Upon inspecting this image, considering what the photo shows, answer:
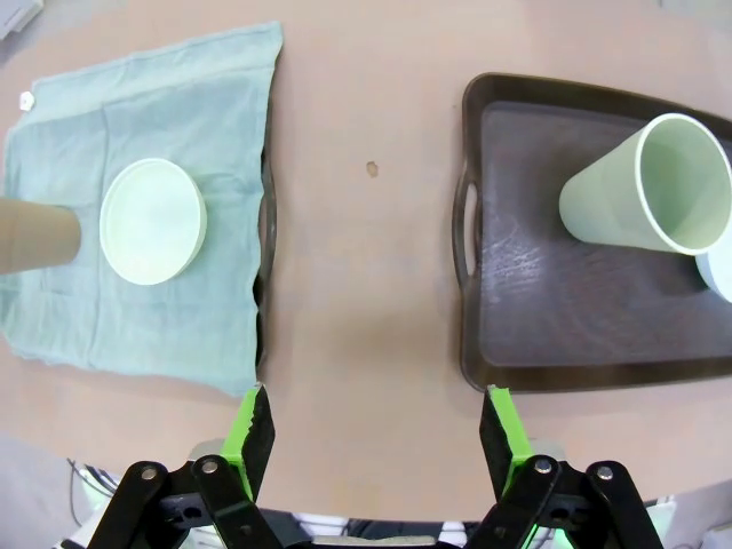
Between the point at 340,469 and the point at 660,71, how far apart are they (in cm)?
55.6

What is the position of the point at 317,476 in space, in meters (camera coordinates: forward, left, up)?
(0.397, 0.056, -0.199)

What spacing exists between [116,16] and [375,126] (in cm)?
38.6

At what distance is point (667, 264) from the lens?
351 mm

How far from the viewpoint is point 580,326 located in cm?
36.2

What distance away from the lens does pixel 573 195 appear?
313 mm

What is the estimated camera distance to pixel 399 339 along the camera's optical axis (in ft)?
1.249

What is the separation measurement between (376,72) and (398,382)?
0.975 feet

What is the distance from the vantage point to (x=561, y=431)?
37.5cm

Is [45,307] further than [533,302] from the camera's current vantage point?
Yes

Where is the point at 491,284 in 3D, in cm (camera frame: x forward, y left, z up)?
(36.6, -10.9, 0.0)

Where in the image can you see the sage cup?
(646,189)

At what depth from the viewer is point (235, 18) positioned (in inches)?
14.58

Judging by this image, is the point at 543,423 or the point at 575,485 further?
the point at 543,423

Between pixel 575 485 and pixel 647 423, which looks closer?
pixel 575 485

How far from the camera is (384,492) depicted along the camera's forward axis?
0.393 metres

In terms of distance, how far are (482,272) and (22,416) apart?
649 mm

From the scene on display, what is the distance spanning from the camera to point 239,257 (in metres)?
0.374
